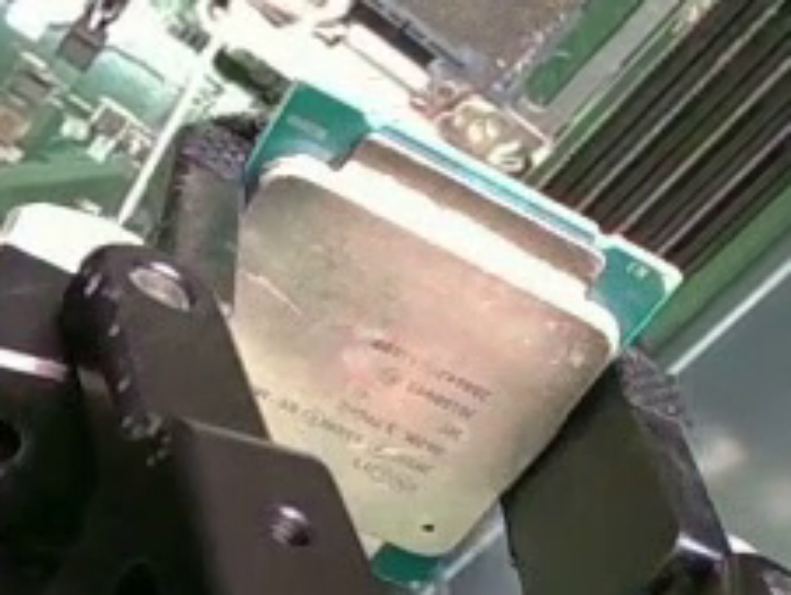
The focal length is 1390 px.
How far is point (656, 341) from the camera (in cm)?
29.8
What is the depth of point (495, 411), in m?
0.152
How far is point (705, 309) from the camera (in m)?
0.292
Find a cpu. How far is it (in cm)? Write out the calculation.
Location: (418, 334)
Endpoints: (241, 177), (547, 439)
Apparent size = √((547 - 241)² + (439 - 177)²) = 403 px
True size ≈ 4.4 cm
Distance from the camera = focal length × true size / apparent size = 1390 × 4.4 / 403 = 15.2 cm
